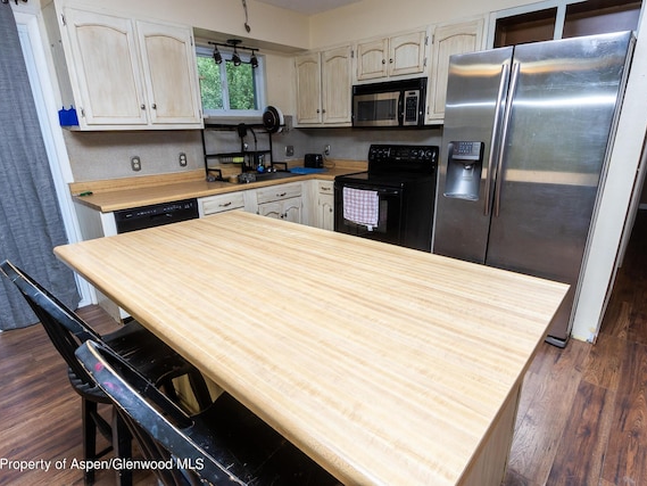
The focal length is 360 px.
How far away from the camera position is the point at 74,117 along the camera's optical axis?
247cm

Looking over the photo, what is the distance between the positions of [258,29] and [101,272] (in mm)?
3016

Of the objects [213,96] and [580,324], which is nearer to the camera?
[580,324]

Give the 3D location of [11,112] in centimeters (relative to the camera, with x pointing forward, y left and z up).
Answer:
(235, 209, 88)

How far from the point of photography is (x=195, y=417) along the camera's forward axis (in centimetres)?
98

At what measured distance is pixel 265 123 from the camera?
149 inches

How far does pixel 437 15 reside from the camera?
3030mm

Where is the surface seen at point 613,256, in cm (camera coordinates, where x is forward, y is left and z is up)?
(221, -177, -8)

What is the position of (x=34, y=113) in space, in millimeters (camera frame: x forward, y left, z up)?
(2455, 2018, 905)

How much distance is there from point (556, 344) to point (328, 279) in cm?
199

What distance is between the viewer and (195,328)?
0.90m

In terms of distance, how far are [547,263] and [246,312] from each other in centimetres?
212

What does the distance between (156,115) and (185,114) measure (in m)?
0.25

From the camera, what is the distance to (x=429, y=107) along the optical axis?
10.1 ft

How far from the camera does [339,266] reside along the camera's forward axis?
4.19 feet

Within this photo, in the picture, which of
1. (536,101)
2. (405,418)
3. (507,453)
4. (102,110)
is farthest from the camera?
(102,110)

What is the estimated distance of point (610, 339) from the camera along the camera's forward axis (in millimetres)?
2414

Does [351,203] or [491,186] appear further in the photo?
[351,203]

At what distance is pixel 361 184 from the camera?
322cm

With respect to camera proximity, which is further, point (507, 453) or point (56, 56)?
point (56, 56)

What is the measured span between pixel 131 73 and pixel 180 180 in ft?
3.27

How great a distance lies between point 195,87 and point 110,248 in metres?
1.97

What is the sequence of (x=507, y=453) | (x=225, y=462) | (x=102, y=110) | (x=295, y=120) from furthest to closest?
(x=295, y=120), (x=102, y=110), (x=507, y=453), (x=225, y=462)
